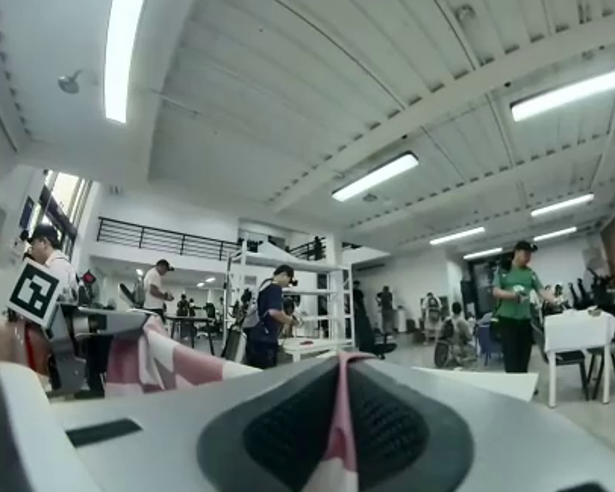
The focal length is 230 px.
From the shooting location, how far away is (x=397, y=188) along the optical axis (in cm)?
336.3

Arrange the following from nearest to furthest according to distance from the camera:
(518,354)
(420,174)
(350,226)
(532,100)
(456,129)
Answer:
(532,100) → (518,354) → (456,129) → (420,174) → (350,226)

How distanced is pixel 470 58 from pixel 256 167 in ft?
8.728

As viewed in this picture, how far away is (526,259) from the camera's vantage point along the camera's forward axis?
1715mm

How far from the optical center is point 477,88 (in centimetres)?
132.6

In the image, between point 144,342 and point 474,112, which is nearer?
point 144,342

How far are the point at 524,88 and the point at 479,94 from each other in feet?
2.216

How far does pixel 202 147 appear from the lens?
2.574 meters

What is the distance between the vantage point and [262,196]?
147.04 inches

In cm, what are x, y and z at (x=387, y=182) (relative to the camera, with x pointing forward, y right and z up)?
(322.5, 118.4, 97.4)

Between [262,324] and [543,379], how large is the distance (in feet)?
11.091

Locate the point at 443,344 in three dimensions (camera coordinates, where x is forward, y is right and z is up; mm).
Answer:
(3295, 2278, -1727)

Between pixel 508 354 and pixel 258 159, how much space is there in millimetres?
3674

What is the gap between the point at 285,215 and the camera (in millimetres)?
4183

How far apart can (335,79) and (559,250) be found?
6.372m

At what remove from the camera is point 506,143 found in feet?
6.655

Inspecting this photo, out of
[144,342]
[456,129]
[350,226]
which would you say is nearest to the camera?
[144,342]

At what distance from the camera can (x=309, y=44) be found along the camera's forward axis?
1386 millimetres

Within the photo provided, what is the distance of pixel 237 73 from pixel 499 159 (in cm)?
332.4

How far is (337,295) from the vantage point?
4.295m

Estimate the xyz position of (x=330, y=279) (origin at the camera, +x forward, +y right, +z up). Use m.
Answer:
(4.434, 0.453, -0.659)

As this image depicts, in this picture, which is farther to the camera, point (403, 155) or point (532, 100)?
point (403, 155)

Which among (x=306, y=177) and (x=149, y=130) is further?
(x=306, y=177)
